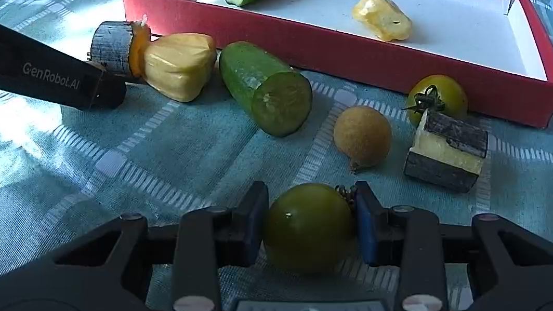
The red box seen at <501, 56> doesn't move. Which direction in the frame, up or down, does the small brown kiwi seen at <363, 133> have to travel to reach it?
up

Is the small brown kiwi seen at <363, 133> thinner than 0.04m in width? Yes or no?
yes

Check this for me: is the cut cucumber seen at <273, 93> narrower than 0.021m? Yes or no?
no

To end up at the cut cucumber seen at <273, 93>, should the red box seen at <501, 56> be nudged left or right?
left

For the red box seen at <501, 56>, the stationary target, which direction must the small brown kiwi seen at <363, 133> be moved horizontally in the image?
right

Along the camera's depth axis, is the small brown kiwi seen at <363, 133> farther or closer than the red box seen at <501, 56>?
closer

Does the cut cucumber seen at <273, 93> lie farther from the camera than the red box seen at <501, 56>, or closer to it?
closer

